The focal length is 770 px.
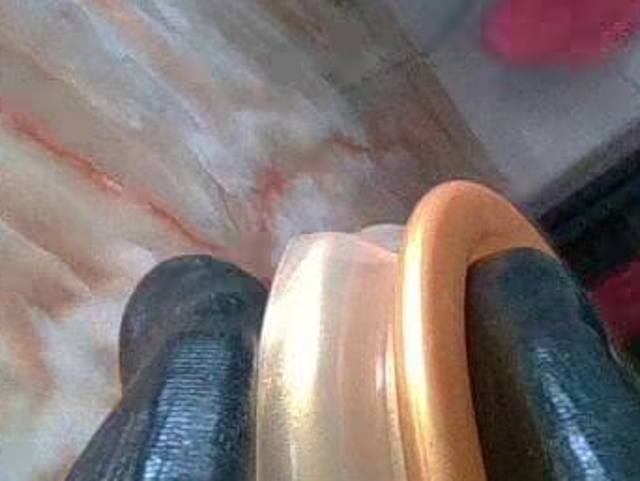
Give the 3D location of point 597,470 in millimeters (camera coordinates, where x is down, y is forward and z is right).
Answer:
(18, 60, 22)

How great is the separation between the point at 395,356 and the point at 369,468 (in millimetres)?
13

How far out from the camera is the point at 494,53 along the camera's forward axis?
87.6 cm

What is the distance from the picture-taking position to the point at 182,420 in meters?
0.067

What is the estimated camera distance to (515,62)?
0.872 meters

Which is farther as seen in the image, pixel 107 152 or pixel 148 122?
pixel 148 122

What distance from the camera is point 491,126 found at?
0.952 m

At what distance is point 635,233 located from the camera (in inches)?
37.13

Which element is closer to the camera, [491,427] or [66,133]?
[491,427]

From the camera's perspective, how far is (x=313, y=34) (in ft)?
1.900

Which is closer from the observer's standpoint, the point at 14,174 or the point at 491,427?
the point at 491,427

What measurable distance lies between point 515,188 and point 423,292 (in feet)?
2.909

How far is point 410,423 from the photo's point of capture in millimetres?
73

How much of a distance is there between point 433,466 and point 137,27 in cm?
33.3

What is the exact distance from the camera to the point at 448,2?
0.964 metres

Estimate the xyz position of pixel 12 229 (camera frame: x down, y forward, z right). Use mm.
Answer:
(-3, 226, -93)

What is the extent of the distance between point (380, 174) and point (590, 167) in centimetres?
52.6

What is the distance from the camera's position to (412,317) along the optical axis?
0.267 ft

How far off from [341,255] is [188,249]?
7.90 inches

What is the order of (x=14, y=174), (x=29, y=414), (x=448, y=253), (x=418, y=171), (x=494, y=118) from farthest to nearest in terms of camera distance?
(x=494, y=118)
(x=418, y=171)
(x=14, y=174)
(x=29, y=414)
(x=448, y=253)

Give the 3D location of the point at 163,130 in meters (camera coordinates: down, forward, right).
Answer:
(-0.047, 0.325, -0.067)

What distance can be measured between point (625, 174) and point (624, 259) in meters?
0.105

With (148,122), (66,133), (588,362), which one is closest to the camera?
(588,362)
